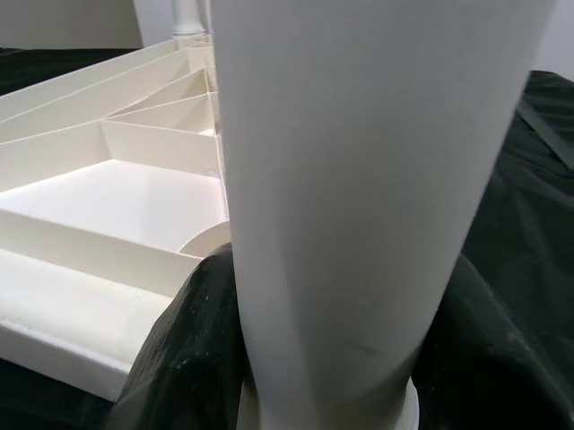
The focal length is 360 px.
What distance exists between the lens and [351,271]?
0.051 m

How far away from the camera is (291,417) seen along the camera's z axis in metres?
0.066

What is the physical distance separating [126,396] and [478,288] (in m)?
0.059

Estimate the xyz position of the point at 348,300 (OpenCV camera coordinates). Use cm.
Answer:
(0.9, 1.3, 5.2)

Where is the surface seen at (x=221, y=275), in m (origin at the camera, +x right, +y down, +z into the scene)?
(-0.012, 0.012, 0.066)

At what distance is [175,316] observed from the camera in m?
0.061

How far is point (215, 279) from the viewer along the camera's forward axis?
0.065m

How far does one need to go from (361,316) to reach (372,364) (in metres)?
0.010

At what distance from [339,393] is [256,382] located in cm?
1.6

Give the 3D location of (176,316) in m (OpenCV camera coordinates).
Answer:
(-0.019, 0.018, 0.061)

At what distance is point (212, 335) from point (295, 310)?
0.014 meters

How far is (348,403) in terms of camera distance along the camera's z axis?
0.203 ft

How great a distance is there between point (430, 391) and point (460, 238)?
28 mm

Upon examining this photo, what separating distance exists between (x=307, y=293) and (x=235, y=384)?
0.024 metres

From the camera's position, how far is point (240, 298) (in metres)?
0.062

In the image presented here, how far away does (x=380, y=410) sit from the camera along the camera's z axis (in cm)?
6.5

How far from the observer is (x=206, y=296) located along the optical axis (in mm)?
62

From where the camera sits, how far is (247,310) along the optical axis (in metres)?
0.061
